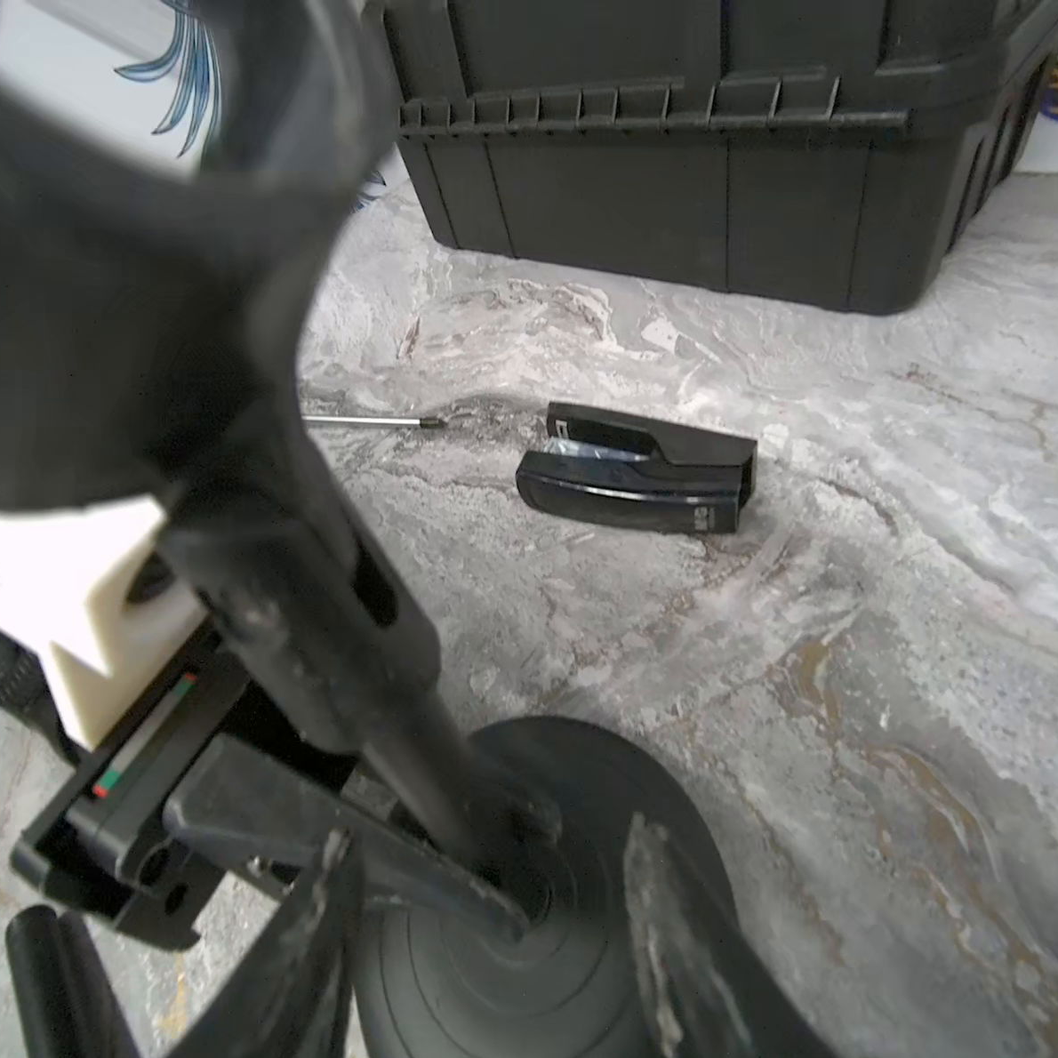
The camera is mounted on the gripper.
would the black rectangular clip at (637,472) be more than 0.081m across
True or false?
false
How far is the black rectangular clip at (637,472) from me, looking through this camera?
26.4cm
